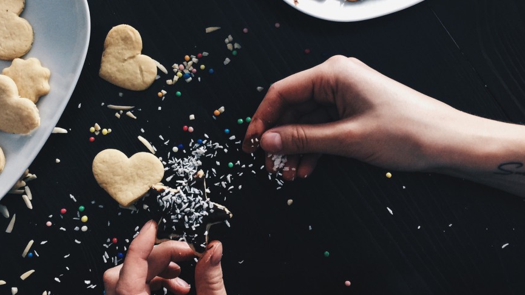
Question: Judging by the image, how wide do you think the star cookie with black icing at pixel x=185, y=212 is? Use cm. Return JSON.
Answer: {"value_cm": 5.8}

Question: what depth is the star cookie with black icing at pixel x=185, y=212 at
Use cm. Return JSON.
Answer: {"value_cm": 38.9}

